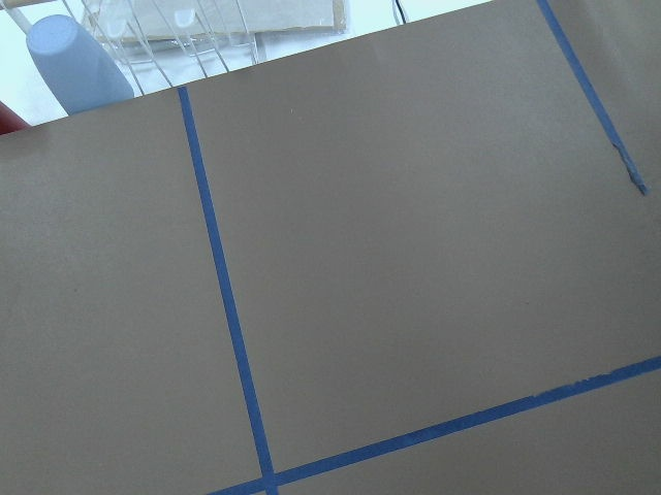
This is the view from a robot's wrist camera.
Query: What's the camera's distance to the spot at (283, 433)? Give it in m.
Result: around 0.409 m
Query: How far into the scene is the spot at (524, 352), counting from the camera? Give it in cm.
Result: around 41.9 cm
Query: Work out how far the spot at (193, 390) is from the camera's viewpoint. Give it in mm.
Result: around 422 mm
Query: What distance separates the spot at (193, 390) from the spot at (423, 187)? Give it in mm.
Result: around 284 mm
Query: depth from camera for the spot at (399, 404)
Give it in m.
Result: around 0.411 m
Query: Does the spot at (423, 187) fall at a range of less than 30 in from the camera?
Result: yes
